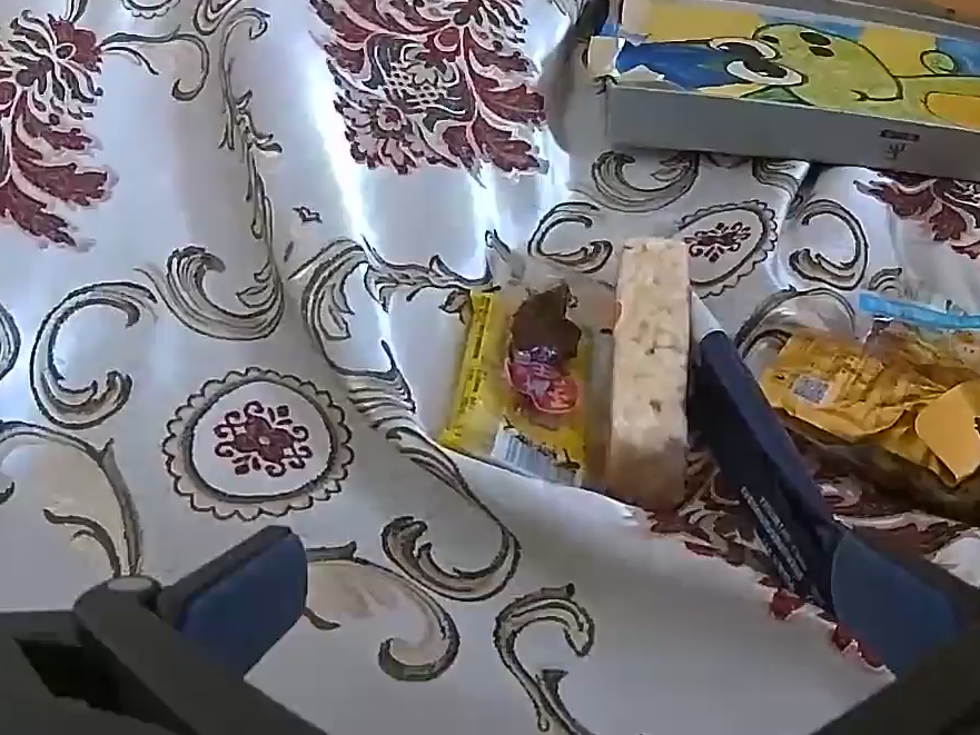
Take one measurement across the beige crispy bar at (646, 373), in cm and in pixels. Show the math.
Physical size ≈ 2.7 cm
Edges: (612, 373), (686, 375)
Size in pixels = √((686 − 612)² + (375 − 373)²) = 74 px
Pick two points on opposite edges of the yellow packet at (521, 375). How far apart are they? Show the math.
Physical size ≈ 4.9 cm
Edges: (462, 363), (588, 389)
Size in pixels = √((588 − 462)² + (389 − 363)²) = 129 px
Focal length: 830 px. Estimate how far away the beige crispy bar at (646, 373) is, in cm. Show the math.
Depth = focal length × physical size ÷ size in pixels = 830 × 2.7 ÷ 74 = 30.3 cm
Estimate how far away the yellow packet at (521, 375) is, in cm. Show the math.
Depth = focal length × physical size ÷ size in pixels = 830 × 4.9 ÷ 129 = 31.5 cm
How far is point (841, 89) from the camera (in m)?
0.542
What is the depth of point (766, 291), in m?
0.361
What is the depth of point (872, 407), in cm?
30.4
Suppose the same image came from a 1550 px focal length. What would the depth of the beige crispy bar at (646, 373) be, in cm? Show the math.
Depth = focal length × physical size ÷ size in pixels = 1550 × 2.7 ÷ 74 = 56.6 cm
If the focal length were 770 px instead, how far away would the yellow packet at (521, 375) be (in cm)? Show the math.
Depth = focal length × physical size ÷ size in pixels = 770 × 4.9 ÷ 129 = 29.2 cm
